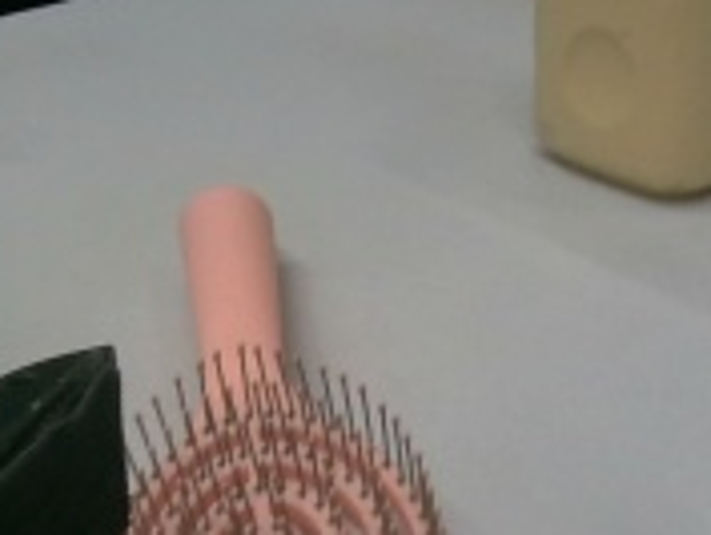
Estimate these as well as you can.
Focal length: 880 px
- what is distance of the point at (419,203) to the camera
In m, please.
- 0.330 m
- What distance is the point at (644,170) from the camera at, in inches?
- 12.1 in
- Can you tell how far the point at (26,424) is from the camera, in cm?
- 7.5 cm
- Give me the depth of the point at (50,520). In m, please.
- 0.074 m
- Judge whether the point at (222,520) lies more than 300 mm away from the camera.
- no
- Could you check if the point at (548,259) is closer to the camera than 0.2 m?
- no
